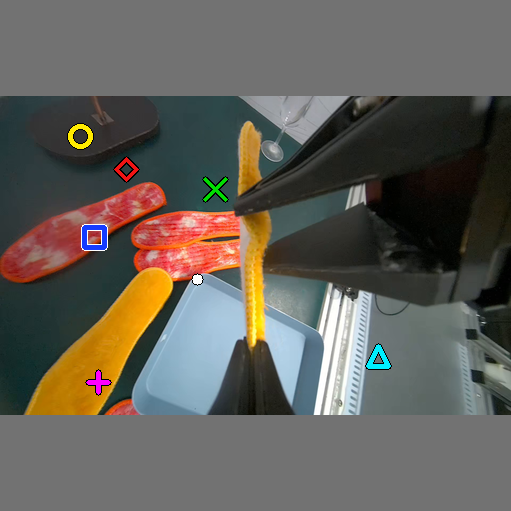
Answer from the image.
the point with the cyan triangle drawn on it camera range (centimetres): 41.6
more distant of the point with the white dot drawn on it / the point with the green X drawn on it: point with the green X drawn on it
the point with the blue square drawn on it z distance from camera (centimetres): 28.8
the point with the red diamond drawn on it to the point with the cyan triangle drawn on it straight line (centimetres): 66.3
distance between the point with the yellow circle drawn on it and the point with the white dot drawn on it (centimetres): 32.1
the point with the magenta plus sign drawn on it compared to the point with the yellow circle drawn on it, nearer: point with the magenta plus sign drawn on it
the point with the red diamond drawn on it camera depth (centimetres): 35.0
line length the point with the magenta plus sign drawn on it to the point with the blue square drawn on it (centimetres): 19.9
